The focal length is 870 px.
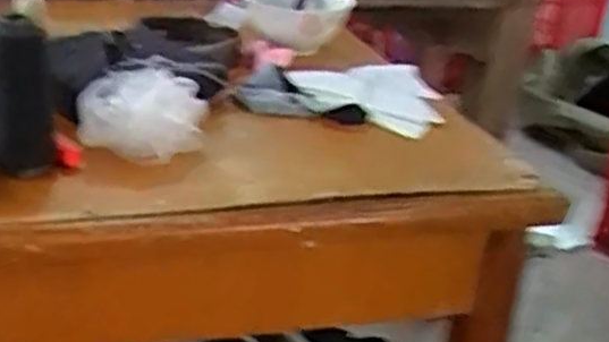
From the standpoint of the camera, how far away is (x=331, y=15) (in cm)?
103.8

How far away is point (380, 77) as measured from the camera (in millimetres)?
921

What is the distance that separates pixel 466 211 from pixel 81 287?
0.291 metres

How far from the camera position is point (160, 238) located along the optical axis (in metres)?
0.606

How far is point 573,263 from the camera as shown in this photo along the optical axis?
1.436m

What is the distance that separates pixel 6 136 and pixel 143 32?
352 millimetres

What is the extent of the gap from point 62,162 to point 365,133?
0.269 metres

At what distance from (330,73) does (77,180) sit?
404 mm

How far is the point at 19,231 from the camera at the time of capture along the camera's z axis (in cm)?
56.8

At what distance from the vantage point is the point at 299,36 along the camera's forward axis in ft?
3.339

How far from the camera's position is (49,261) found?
1.854 ft

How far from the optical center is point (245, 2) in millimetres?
1121

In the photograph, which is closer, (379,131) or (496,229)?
(496,229)

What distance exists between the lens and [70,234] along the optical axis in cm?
57.6

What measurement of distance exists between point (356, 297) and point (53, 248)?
0.228m

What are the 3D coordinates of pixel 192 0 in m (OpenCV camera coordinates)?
(-0.162, -0.247, 1.254)

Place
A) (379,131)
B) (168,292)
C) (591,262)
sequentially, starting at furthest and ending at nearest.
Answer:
(591,262), (379,131), (168,292)

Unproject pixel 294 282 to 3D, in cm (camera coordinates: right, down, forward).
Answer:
(-0.8, 8.4, 65.1)

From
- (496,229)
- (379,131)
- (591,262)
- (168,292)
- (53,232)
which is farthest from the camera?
(591,262)

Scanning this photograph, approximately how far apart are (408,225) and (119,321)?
221mm

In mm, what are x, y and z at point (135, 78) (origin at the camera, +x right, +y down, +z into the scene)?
(-137, -75, 702)

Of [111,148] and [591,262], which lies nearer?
[111,148]

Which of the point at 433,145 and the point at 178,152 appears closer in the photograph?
the point at 178,152
